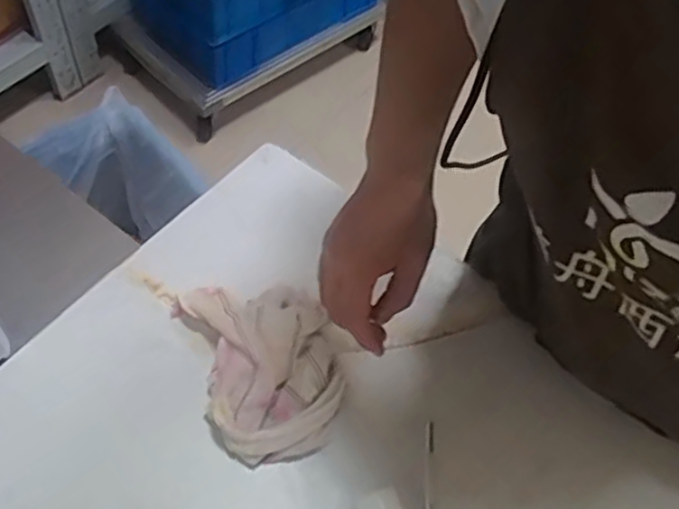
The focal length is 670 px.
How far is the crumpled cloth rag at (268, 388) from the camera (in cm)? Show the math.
Edge pixels: (219, 288), (274, 462)
Actual span: about 16.3 cm
Span in the image = sqrt((274 - 219)^2 + (462 - 288)^2) = 182 px
Depth = focal length * actual span / span in the image = 670 * 16.3 / 182 = 60.0 cm
